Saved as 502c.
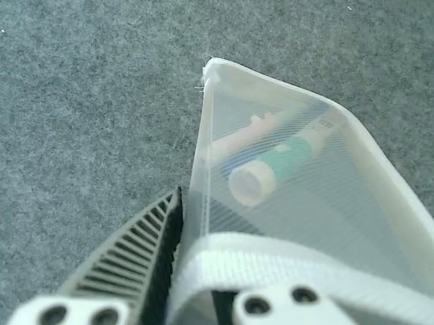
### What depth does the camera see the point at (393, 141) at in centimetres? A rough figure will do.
The range from the camera to the point at (393, 141) is 25 cm.

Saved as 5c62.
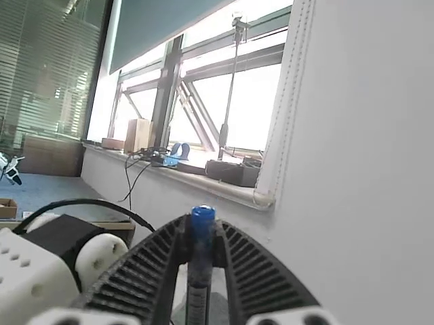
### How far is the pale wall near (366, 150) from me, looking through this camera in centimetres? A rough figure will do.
The pale wall near (366, 150) sits 52 cm from the camera.

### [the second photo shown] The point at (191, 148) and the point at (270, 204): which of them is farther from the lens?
For the point at (191, 148) versus the point at (270, 204), the deeper object is the point at (191, 148).

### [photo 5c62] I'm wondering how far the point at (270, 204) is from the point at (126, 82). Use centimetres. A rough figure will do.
The segment joining the point at (126, 82) and the point at (270, 204) has a length of 215 cm.

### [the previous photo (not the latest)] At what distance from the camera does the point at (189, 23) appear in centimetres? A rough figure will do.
From the lens, the point at (189, 23) is about 25 cm away.

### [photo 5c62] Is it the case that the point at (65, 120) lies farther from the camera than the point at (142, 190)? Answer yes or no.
Yes.

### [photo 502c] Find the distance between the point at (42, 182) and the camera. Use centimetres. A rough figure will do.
The depth of the point at (42, 182) is 23 cm.

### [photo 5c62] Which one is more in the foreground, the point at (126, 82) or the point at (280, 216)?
Of the point at (126, 82) and the point at (280, 216), nearest the camera position is the point at (280, 216).

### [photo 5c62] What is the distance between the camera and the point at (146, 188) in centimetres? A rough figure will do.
The depth at the point at (146, 188) is 138 cm.

